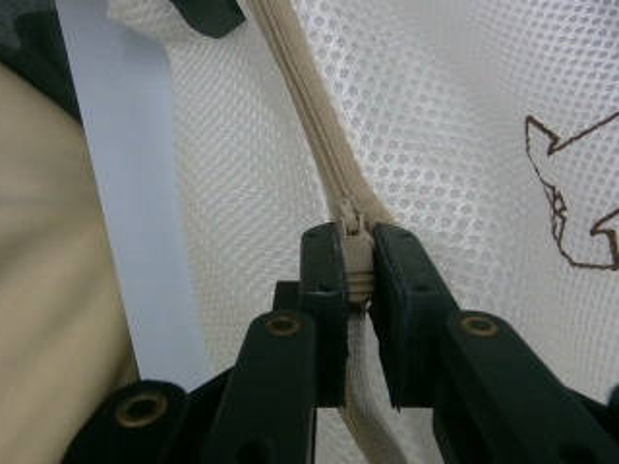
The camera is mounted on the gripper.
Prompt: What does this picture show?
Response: A black robotic gripper is holding the pull of a beige zipper on white mesh fabric.

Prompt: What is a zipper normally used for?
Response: Opening and closing fabric items

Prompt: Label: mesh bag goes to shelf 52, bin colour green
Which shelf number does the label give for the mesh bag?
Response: Shelf 52

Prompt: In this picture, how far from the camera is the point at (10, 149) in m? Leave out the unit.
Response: 0.220

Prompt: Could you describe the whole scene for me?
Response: Two black gripper fingers are closed around a beige zipper pull on a white mesh fabric item. The mesh has a brown stitched outline on the right, and a pale, flat strip runs along the left. Smooth tan material fills the far left side.

